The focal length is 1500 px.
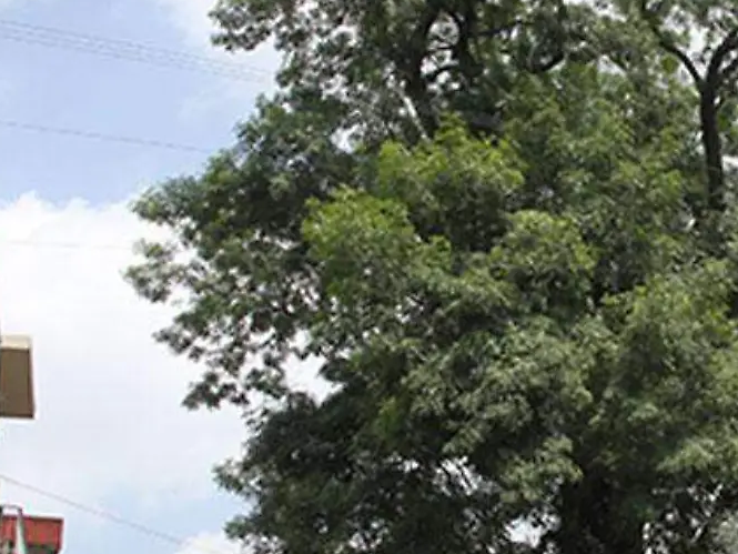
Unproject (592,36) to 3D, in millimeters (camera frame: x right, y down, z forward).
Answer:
(3231, -3504, 21655)

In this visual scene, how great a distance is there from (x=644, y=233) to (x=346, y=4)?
637 centimetres

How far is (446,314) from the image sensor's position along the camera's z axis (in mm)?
18064

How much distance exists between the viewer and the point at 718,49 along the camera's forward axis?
22.2 meters

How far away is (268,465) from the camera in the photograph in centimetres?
2191

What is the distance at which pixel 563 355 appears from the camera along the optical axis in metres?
17.4

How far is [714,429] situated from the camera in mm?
17208

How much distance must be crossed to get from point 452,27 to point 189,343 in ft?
20.1

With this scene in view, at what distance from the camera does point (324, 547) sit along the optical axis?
65.6 feet

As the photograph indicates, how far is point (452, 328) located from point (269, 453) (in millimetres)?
4769

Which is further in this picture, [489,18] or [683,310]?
[489,18]

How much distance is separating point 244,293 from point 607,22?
649 centimetres

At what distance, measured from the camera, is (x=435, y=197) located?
755 inches

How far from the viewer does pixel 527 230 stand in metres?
18.3

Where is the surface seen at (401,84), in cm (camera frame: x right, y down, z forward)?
(51, -290, 2299)

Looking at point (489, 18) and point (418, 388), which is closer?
point (418, 388)

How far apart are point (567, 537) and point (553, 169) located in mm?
4971

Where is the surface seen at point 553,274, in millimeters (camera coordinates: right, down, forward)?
(2284, -31, 18553)

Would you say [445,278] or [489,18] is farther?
[489,18]

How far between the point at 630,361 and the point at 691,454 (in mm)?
1389

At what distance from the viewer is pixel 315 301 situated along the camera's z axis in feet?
71.2
